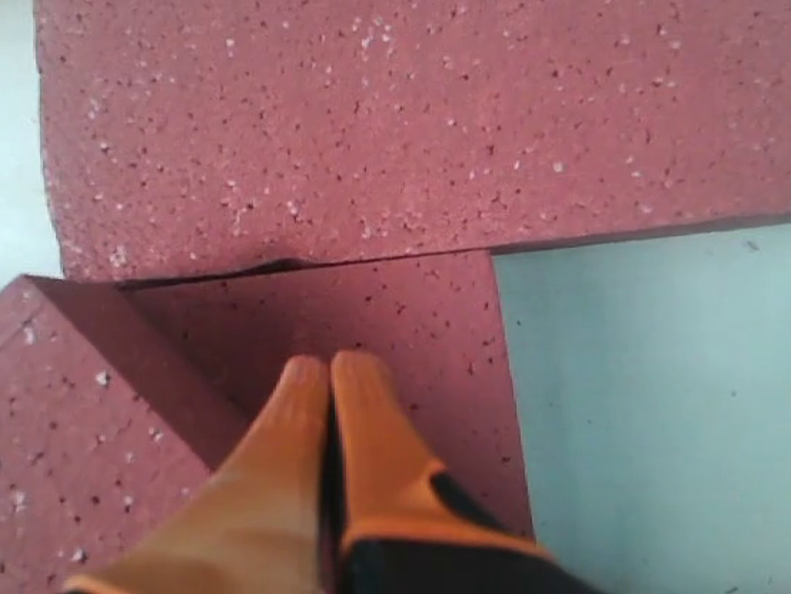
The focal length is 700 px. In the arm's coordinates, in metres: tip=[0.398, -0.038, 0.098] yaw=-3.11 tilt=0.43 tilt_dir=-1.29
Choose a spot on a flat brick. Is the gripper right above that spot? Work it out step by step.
Flat brick: at (368, 315)
Where the gripper would land: (359, 353)
Offset right in the image ≈ 0.002 m
Offset up in the image ≈ 0.010 m
Image right, in the arm's axes = (cos(yaw), sin(yaw)) = (cos(-3.11), sin(-3.11)) = (-1.000, -0.032)
Image up, in the arm's axes = (-sin(yaw), cos(yaw)) = (0.032, -1.000)
Move = offset right × image right + offset up × image up = 0.002 × (-1.000, -0.032) + 0.010 × (0.032, -1.000) = (-0.002, -0.010) m
Target = tip + move = (0.398, -0.038) + (-0.002, -0.010) = (0.396, -0.048) m
Length of the move = √((-0.002)² + (-0.010)²) = 0.010 m
Lined up (within 0.02 m)? 0.010 < 0.02, so yes
